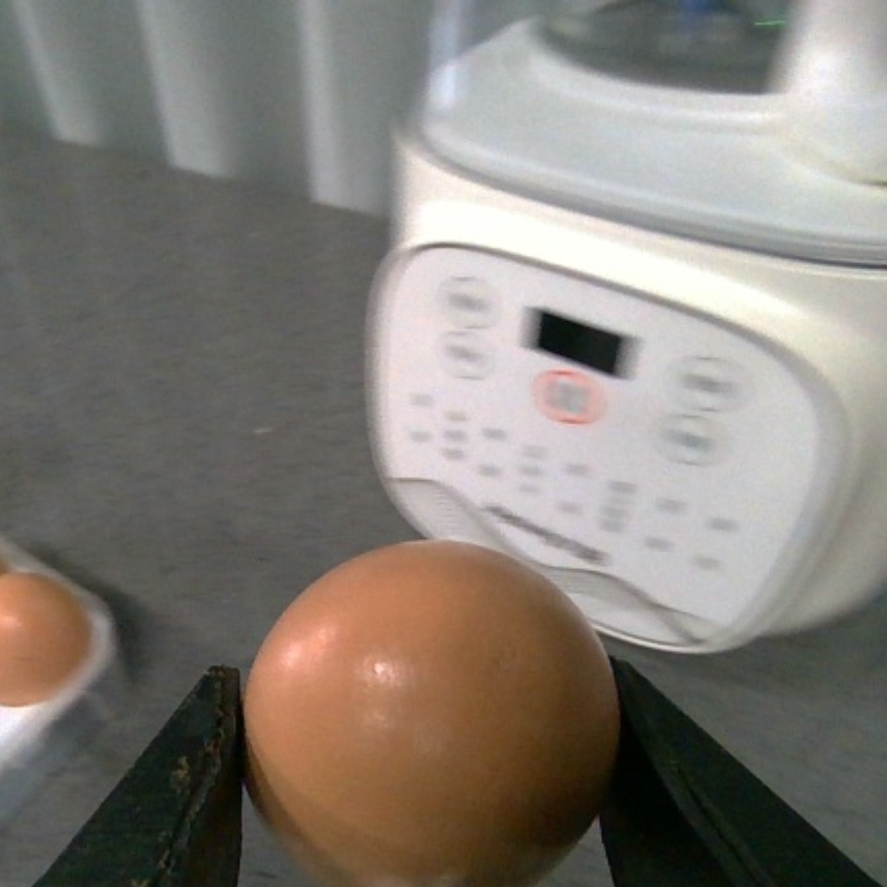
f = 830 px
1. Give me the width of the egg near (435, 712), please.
~41 mm
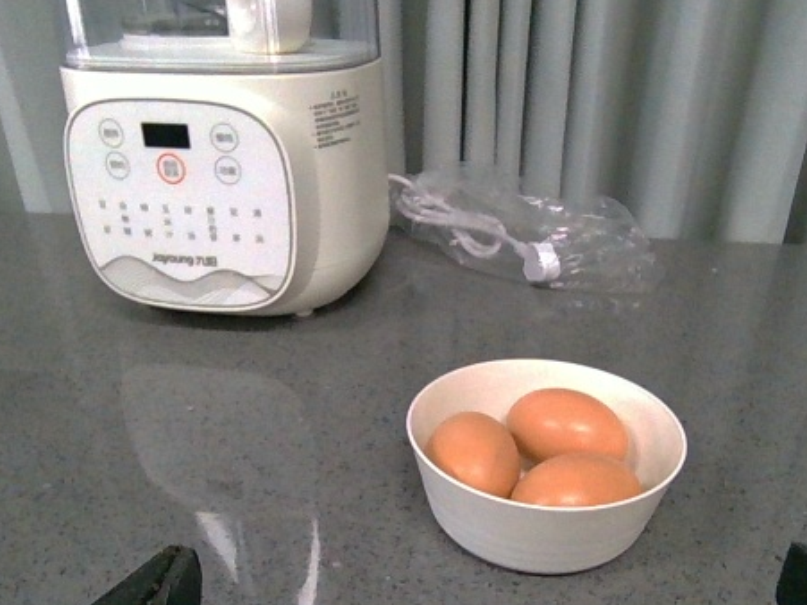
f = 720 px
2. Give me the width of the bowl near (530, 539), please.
~107 mm
